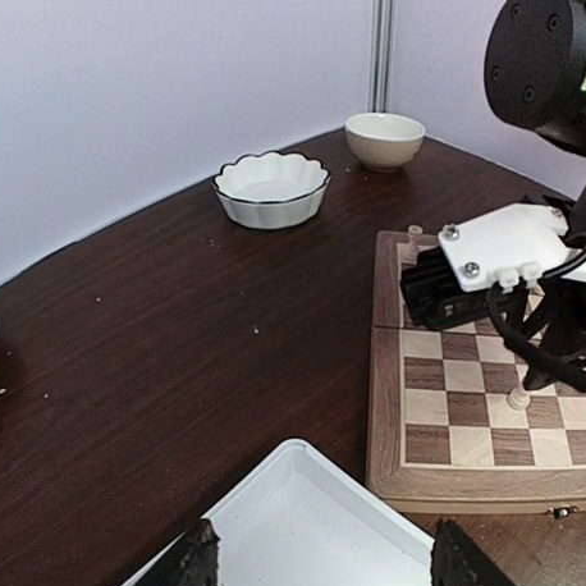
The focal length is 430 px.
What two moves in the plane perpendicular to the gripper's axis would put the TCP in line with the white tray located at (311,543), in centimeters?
0.9 cm left and 14.1 cm down
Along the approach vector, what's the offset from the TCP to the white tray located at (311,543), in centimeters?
10.2 cm
